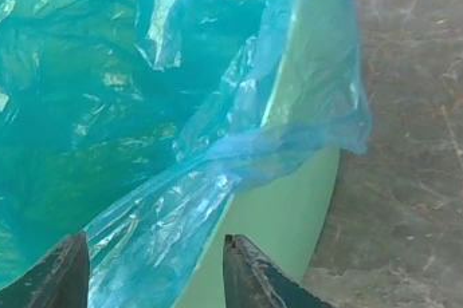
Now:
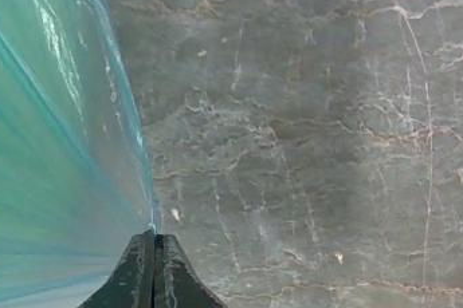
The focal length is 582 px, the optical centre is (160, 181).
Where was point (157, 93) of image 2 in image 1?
[371, 251]
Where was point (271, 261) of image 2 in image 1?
out of view
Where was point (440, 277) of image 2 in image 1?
out of view
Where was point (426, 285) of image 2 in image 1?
out of view
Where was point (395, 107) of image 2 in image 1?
out of view
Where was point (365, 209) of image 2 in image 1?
out of view
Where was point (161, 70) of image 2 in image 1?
[378, 237]
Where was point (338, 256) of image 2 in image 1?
out of view
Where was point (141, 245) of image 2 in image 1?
on the gripper
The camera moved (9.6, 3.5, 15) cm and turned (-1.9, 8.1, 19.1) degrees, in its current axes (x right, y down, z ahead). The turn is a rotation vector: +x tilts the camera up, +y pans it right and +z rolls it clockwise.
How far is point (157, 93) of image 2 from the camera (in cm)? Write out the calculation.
Same point in image 1: (371, 251)
Lens distortion: small
Corrected for the turn = (371, 251) rotated by (1.9, -8.1, -19.1) degrees = (291, 173)
Disparity in x = 291 - 157 = 134 px
Pixels from centre = 291 - 160 = 131 px
Depth = (focal length * move right - pixels from centre * move ahead) / disparity = (582 * 9.6 - 131 * 15) / 134 = (5587.2 - 1965) / 134 = 3622.2 / 134 = 27.0 cm
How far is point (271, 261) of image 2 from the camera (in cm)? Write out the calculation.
Same point in image 1: out of view, so can't triangulate
Estimated depth ~ 24.8 cm
